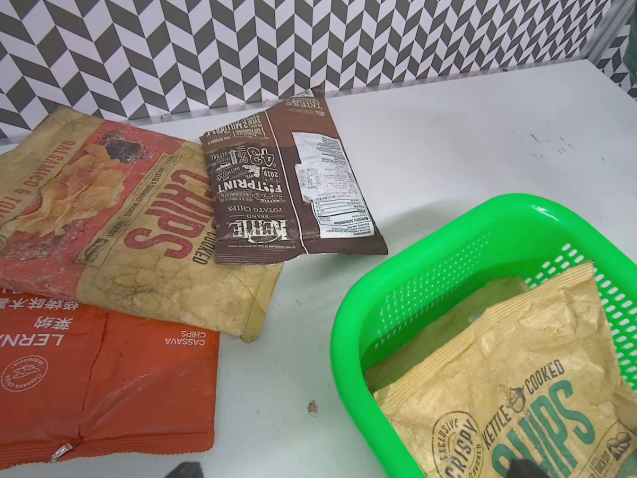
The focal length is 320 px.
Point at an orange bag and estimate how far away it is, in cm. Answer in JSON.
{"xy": [46, 379], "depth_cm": 22.4}
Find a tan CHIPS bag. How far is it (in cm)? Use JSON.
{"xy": [81, 219], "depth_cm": 27.4}
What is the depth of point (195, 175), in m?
0.32
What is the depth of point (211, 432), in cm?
23.9
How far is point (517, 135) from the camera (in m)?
0.49
